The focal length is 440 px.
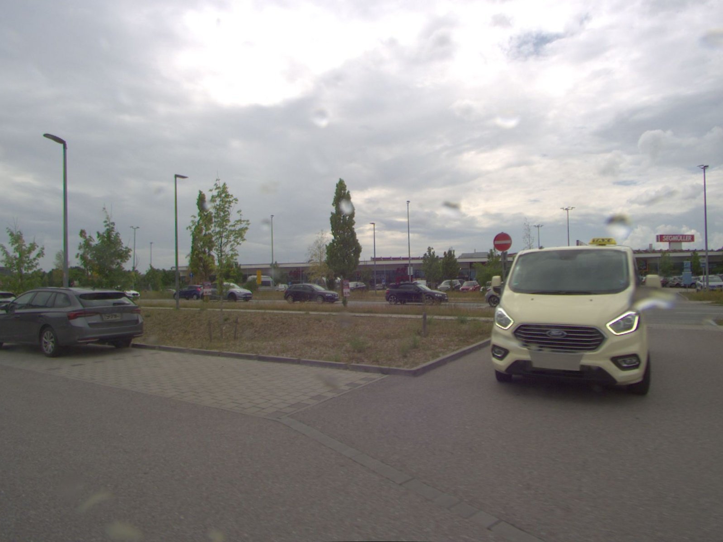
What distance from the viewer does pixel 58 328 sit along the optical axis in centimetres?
957

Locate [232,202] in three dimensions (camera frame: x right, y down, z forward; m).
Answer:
(-4.83, -2.46, 16.87)

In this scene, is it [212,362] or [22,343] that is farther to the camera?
[22,343]

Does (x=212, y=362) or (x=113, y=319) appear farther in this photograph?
(x=113, y=319)

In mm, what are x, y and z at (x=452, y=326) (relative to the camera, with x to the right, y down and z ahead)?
(2905, 1689, 13998)

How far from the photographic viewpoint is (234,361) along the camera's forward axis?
8704 millimetres

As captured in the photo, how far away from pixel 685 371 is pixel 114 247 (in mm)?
20876

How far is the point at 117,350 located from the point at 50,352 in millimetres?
1256

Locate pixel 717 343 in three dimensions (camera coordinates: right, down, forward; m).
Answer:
(8.08, 1.59, 9.75)

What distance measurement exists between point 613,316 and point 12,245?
2712 cm

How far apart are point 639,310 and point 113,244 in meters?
20.3

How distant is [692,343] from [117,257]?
21799 mm

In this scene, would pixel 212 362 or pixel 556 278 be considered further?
pixel 212 362

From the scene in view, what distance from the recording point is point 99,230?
20.5 metres

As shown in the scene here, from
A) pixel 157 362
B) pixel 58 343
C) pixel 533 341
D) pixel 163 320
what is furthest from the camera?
pixel 163 320

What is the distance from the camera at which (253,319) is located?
19.8m

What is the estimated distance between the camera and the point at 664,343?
992cm

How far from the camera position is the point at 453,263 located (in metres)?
47.9

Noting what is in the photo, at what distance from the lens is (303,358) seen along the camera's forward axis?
853 cm

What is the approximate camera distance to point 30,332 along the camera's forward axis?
1036 cm

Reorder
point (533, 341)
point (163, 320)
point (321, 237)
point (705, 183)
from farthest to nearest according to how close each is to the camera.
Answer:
point (321, 237) → point (705, 183) → point (163, 320) → point (533, 341)

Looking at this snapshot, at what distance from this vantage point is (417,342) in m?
9.84

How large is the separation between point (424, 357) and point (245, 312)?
46.8ft
